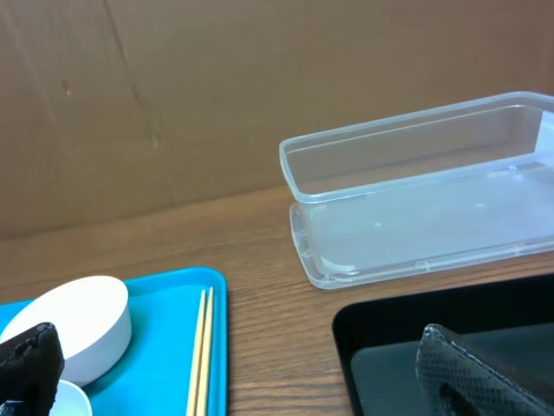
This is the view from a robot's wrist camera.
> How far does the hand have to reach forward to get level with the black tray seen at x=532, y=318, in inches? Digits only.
6.1
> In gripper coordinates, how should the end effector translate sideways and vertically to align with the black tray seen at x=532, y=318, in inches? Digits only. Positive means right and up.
9.0, -5.0
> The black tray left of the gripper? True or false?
false
